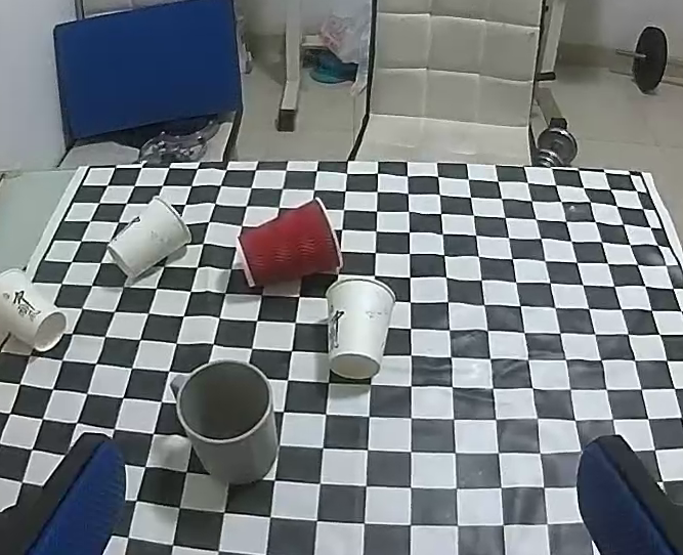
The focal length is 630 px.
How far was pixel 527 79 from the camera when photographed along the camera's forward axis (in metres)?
1.433

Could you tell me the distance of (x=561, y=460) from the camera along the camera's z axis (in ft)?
1.963

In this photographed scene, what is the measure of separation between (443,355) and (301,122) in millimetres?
1716

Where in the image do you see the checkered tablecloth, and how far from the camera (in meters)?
(509,343), 0.699 meters

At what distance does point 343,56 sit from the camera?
2.398 m

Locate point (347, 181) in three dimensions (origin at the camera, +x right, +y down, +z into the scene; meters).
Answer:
(0.009, -0.136, 0.890)

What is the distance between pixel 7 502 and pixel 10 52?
0.973 meters

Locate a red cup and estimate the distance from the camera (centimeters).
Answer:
(289, 243), 71.6 centimeters

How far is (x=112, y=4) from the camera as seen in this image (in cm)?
142.1

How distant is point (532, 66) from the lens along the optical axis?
1.408m

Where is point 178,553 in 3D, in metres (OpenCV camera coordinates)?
(-0.152, 0.257, 0.534)

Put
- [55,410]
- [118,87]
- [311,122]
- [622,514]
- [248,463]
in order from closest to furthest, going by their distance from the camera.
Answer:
[622,514]
[248,463]
[55,410]
[118,87]
[311,122]

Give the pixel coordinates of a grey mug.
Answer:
[229, 420]

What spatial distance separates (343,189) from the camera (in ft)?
2.880

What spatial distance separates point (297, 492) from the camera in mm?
580

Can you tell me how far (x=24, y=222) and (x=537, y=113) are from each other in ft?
6.350

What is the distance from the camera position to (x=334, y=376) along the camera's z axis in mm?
671

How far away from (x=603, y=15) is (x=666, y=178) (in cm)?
87.4

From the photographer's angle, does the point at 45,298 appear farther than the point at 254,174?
No

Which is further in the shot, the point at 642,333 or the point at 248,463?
the point at 642,333
